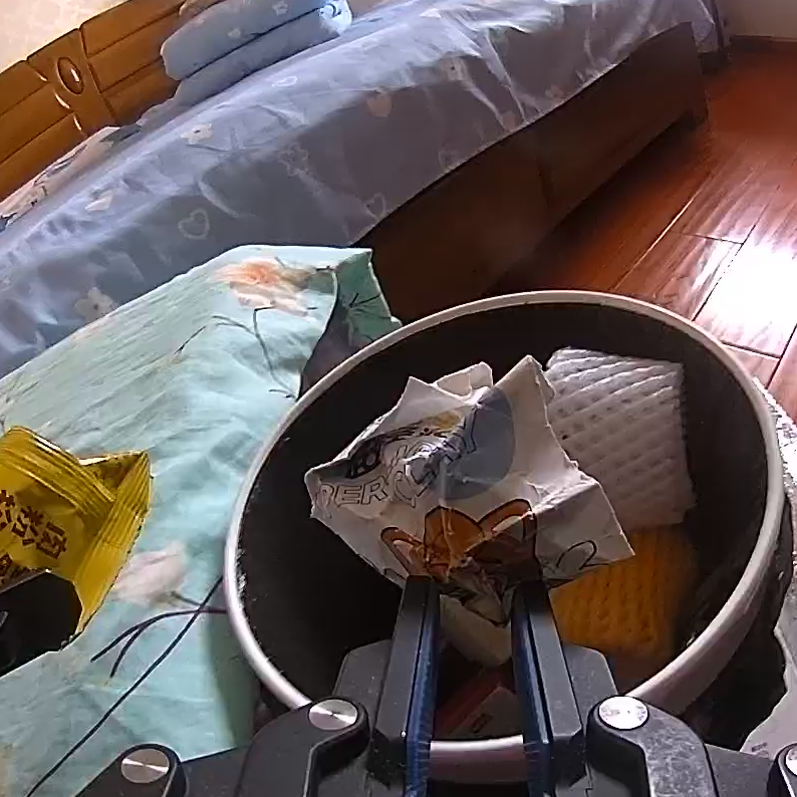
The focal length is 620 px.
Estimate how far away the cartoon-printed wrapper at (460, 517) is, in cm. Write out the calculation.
Real size ≈ 4.4 cm
Edges: (388, 577), (555, 438)
Size in pixels = √((555 − 388)² + (577 − 438)²) = 217 px
Distance from the camera = focal length × real size / size in pixels = 620 × 4.4 / 217 = 12.6 cm
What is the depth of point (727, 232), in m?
1.085
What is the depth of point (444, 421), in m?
0.129
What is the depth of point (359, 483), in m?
0.135
